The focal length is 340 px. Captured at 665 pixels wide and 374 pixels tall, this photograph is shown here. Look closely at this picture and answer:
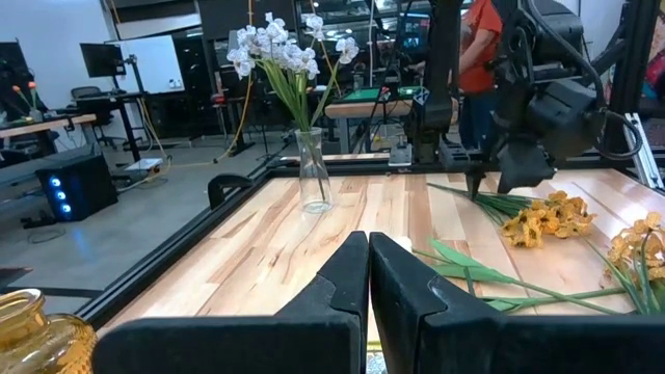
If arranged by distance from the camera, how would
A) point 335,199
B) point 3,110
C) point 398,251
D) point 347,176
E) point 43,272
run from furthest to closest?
1. point 3,110
2. point 43,272
3. point 347,176
4. point 335,199
5. point 398,251

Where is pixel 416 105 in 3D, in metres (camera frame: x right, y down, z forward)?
(0.166, -0.176, 0.696)

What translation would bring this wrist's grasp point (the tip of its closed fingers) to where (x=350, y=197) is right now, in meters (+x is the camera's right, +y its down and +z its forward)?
(0.019, -0.005, 0.544)

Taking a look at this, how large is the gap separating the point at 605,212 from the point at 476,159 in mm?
212

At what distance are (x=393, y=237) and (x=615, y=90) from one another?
0.532m

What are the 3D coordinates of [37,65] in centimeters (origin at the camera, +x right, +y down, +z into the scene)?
(-391.7, -163.7, 438.1)

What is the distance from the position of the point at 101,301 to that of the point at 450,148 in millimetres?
504

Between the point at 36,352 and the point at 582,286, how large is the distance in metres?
0.468

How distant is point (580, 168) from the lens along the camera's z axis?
686 mm

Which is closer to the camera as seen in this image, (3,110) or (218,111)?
(3,110)

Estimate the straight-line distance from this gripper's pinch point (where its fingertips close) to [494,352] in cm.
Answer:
7.4

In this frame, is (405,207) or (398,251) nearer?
(398,251)

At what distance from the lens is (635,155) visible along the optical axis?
24.16 inches

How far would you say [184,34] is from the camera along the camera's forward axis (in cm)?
506.7

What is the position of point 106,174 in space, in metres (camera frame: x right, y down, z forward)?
(-2.383, -0.170, 3.466)

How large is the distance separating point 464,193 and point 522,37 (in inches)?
11.67

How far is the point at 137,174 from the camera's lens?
13.744 ft

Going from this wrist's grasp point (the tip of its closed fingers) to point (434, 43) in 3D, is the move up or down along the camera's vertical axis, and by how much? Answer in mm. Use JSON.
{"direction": "up", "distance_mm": 287}

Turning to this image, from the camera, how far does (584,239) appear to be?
43.8 cm

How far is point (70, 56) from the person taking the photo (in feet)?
15.486

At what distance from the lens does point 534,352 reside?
36 mm

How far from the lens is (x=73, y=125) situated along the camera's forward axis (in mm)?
3252

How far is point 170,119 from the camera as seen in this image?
214.92 inches

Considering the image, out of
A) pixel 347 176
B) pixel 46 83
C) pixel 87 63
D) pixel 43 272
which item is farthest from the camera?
pixel 46 83

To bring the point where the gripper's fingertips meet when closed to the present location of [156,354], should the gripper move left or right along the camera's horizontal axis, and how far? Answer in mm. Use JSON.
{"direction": "left", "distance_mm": 30}

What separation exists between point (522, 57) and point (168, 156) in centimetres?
571.1

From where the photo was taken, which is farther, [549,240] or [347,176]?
[347,176]
